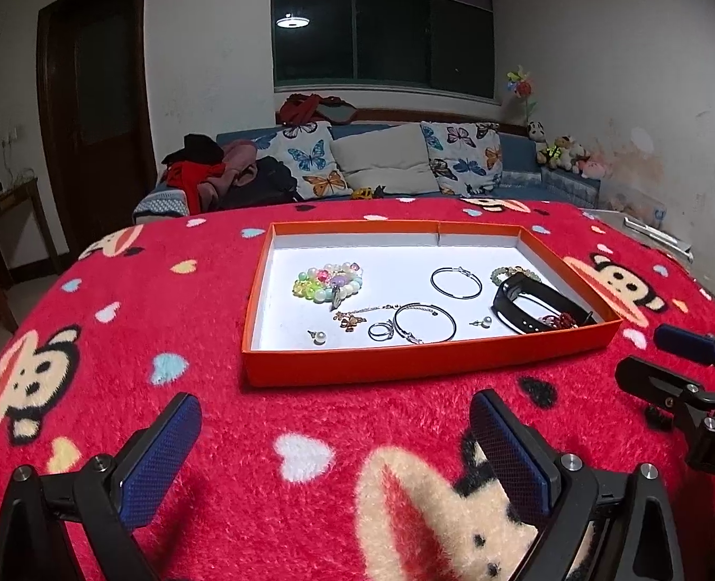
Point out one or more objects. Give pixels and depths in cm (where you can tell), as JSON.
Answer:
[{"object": "ring", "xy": [379, 330]}, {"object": "pastel bead bracelet", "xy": [330, 281]}, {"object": "red monkey-print blanket", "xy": [281, 458], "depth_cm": 14.8}, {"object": "orange tray", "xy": [387, 365], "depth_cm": 18.5}, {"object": "black smart band", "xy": [537, 303]}]

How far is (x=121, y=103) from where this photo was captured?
1467 millimetres

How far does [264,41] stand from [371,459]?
210.4 cm

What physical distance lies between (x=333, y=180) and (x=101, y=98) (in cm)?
176.3

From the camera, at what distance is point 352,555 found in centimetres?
10.6

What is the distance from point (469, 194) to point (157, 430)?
1.91m

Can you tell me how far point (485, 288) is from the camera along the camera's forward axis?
29.0 centimetres

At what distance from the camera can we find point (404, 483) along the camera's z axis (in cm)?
13.8

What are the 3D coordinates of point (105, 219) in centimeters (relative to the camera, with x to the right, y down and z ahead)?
(-176.4, -52.1, 175.2)

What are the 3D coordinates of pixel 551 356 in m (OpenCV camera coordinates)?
(0.146, 0.048, 0.209)

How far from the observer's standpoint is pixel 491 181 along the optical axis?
1886mm

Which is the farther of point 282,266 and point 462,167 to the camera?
point 462,167

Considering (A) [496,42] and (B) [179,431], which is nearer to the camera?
(B) [179,431]

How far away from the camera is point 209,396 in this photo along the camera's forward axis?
178 millimetres

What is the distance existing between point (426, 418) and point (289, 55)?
2.73 metres

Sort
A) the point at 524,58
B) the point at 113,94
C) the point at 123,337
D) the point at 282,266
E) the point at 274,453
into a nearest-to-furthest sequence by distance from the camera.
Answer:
the point at 274,453 → the point at 123,337 → the point at 282,266 → the point at 113,94 → the point at 524,58

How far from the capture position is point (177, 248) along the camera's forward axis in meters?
0.36

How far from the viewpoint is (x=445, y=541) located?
11.0 cm
